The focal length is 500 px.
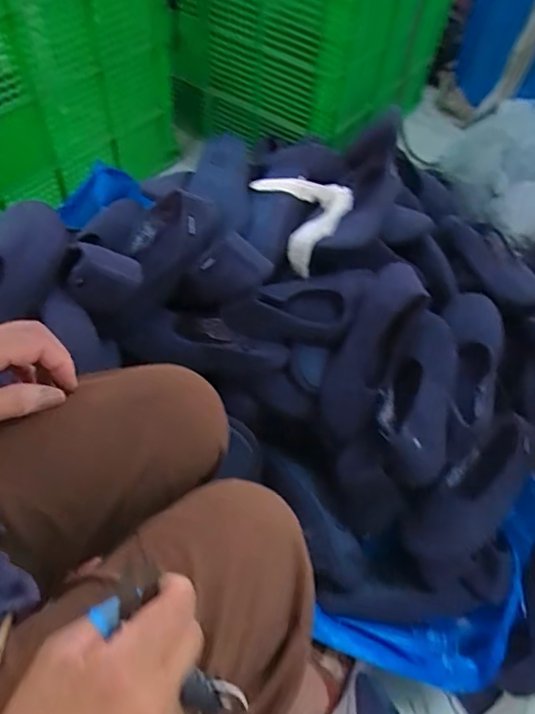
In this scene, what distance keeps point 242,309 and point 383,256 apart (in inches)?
9.42

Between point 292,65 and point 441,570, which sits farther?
point 292,65

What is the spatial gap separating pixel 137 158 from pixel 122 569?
1083 millimetres

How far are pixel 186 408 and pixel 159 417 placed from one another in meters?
0.023

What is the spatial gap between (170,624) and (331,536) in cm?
48.2

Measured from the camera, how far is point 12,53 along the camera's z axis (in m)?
1.404

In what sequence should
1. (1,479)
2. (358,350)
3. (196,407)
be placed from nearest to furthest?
(1,479) < (196,407) < (358,350)

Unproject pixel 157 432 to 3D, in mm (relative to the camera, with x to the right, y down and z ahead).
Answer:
(-87, 60, 398)

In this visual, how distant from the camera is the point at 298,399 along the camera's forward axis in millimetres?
736

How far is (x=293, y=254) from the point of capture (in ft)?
2.470

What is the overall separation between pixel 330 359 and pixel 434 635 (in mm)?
428

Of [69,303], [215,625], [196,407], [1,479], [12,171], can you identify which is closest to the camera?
[215,625]

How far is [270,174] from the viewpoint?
0.815m

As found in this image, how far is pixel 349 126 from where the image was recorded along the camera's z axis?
1120 millimetres

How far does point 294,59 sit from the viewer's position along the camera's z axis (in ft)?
3.695

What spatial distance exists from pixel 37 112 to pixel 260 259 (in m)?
0.727

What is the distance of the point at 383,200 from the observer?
86.1cm

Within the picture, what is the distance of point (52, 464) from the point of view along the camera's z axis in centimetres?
36.6

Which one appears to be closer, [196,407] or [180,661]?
[180,661]

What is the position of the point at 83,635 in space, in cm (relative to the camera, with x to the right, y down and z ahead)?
(-9.7, 14.6, 26.4)

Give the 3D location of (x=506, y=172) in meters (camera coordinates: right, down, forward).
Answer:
(0.553, -0.426, 1.160)

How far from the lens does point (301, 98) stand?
3.953 ft
